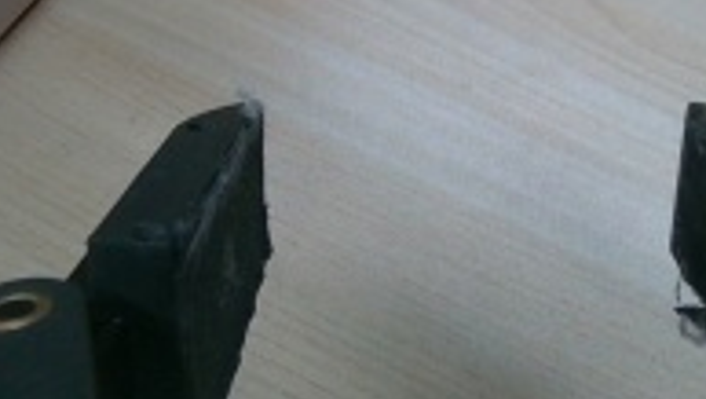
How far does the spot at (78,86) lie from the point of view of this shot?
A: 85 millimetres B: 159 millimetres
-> B
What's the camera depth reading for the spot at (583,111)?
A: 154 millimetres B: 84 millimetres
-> A
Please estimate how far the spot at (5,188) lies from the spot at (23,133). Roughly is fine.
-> 11 millimetres
